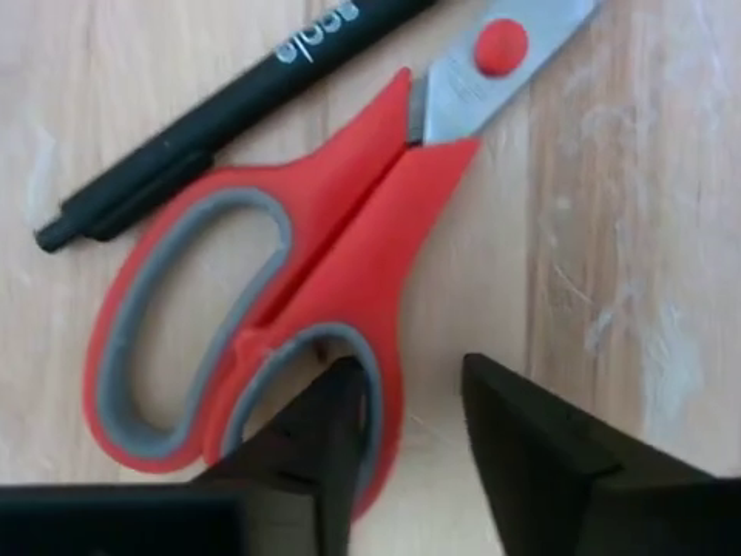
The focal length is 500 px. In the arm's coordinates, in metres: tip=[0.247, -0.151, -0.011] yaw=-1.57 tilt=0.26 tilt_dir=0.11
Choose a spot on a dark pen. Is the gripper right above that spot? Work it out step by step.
Dark pen: pixel (169, 161)
Going straight down, the gripper lands at: (406, 370)
Gap right in the image ≈ -0.049 m
Gap up in the image ≈ 0.045 m
Image right, in the arm's axes = (cos(yaw), sin(yaw)) = (cos(-1.57), sin(-1.57)) = (0.001, -1.000)
Image up, in the arm's axes = (-sin(yaw), cos(yaw)) = (1.000, 0.001)
Move = gap right · image right + gap up · image up = -0.049 · (0.001, -1.000) + 0.045 · (1.000, 0.001) = (0.045, 0.049) m
New position = tip + move = (0.247, -0.151) + (0.045, 0.049) = (0.292, -0.102) m
Distance to move = √(0.045² + 0.049²) = 0.067 m
Lined up (within 0.02 m)? 0.067 ≥ 0.02, so no
